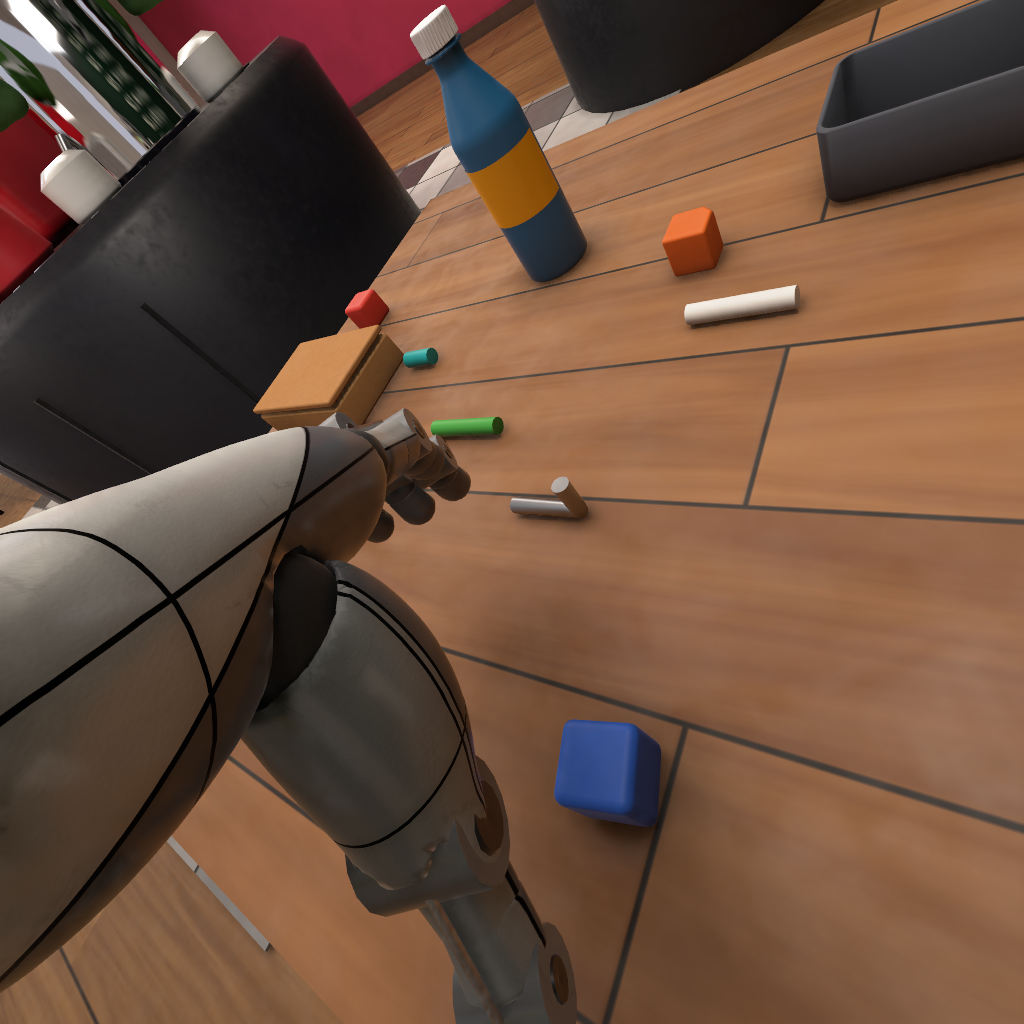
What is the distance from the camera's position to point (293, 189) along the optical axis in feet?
7.079

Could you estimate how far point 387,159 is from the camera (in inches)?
179.57

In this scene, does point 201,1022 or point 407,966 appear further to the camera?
point 201,1022

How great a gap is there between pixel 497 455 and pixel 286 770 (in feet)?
0.984

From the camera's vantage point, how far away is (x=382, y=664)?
84 mm

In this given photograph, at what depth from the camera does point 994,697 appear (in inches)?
6.92

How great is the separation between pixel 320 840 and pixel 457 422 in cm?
25.9

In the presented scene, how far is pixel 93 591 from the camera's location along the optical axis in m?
0.058

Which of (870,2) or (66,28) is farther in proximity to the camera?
(870,2)

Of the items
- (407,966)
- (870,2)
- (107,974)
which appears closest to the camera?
(407,966)

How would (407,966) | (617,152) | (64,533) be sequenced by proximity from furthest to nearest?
1. (617,152)
2. (407,966)
3. (64,533)

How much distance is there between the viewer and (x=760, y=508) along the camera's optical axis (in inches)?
9.94

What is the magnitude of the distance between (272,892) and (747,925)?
22.1 centimetres

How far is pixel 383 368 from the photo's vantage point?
506mm

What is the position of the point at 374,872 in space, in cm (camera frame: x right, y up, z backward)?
(-2.2, -5.9, -9.3)

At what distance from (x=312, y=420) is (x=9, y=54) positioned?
2.223 metres

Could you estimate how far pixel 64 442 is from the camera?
85.78 inches

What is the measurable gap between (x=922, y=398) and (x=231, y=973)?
62.88 inches

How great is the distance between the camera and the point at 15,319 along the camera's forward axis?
185.6 cm

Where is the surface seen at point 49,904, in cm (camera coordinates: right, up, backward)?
(-4.1, -3.5, -5.1)

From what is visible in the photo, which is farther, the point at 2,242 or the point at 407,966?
the point at 2,242

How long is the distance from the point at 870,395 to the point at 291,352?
2340 mm

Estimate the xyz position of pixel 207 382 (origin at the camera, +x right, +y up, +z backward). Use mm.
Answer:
(-1158, 493, -2159)
